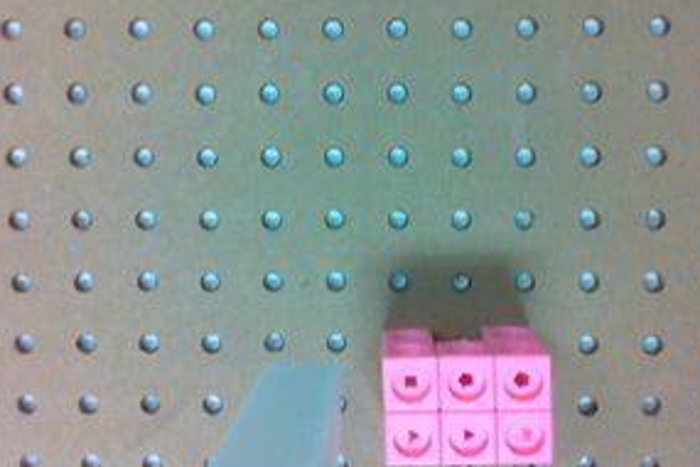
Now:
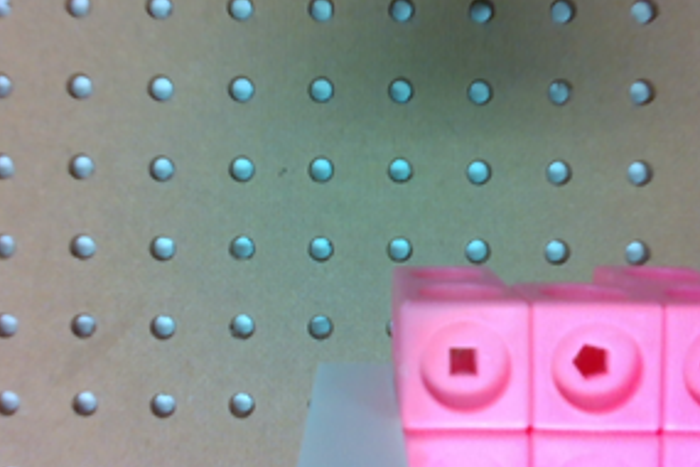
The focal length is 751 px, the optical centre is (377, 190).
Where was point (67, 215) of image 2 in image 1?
[136, 318]
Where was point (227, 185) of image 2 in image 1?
[261, 294]
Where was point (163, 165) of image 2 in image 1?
[211, 278]
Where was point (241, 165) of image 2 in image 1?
[273, 277]
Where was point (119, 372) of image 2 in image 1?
[178, 440]
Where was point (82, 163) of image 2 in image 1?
[147, 277]
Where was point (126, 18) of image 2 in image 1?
[181, 165]
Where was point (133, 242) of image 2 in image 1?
[189, 339]
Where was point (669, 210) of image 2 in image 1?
[611, 311]
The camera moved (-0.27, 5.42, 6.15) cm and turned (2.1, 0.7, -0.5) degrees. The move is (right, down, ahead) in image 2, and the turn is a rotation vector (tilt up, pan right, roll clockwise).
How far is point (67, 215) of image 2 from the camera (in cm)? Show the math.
Match in image 1: (136, 318)
Lens distortion: small
Without the rotation = (136, 318) rotated by (-2.1, -0.7, 0.5) degrees = (123, 345)
Disparity in y = 345 − 215 = 130 px
Pixels from centre = 345 − 190 = 155 px
Depth = (focal length × move down − pixels from centre × move ahead) ÷ disparity = (751 × 5.42 − 155 × 6.15) ÷ 130 = (4070.42 − 953.25) ÷ 130 = 3117.17 ÷ 130 = 24.0 cm
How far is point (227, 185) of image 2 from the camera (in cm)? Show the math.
Match in image 1: (261, 294)
Lens distortion: small
Without the rotation = (261, 294) rotated by (-2.1, -0.7, 0.5) degrees = (250, 321)
Disparity in y = 321 − 185 = 136 px
Pixels from centre = 321 − 190 = 131 px
Depth = (focal length × move down − pixels from centre × move ahead) ÷ disparity = (751 × 5.42 − 131 × 6.15) ÷ 136 = (4070.42 − 805.65) ÷ 136 = 3264.77 ÷ 136 = 24.0 cm
